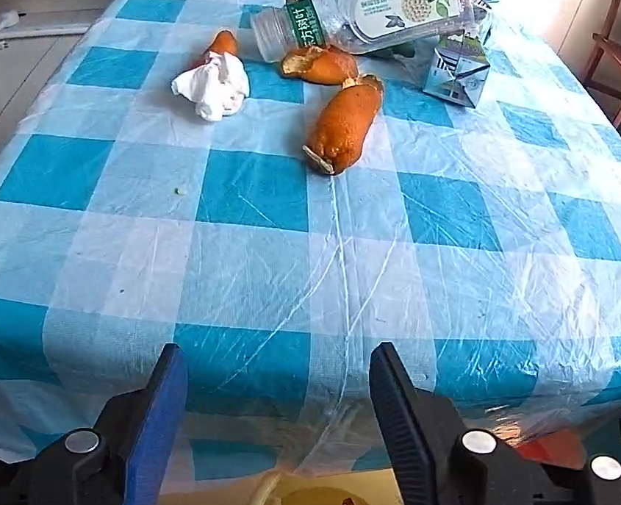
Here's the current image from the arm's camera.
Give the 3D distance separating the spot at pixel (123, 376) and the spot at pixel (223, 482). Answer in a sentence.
It's about 144 mm.
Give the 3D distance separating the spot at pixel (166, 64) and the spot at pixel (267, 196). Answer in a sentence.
It's about 149 mm.
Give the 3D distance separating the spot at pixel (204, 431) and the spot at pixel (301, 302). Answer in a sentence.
It's about 90 mm.
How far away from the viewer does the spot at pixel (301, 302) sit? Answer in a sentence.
It's about 189 mm away.
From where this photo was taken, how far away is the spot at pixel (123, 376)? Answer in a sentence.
Its depth is about 167 mm.
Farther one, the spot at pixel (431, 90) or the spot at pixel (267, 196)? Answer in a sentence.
The spot at pixel (431, 90) is the farther one.
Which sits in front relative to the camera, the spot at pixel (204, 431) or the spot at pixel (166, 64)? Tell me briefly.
Going with the spot at pixel (204, 431).
